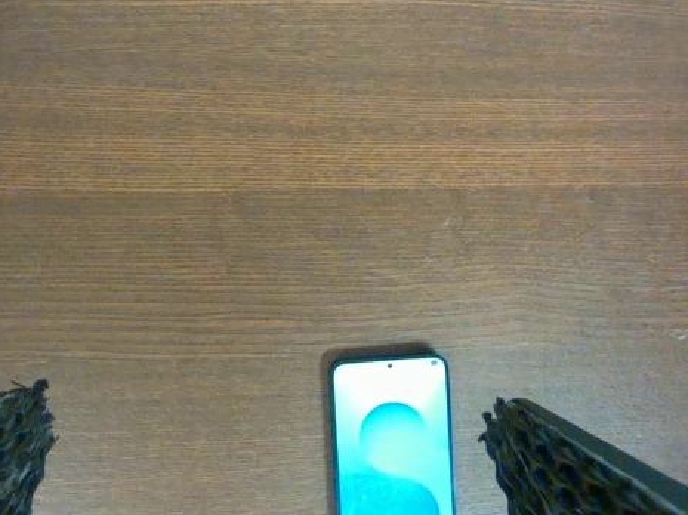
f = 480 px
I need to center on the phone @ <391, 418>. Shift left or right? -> Right
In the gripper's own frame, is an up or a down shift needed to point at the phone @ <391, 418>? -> Down
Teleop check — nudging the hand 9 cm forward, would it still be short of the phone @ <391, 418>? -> Yep
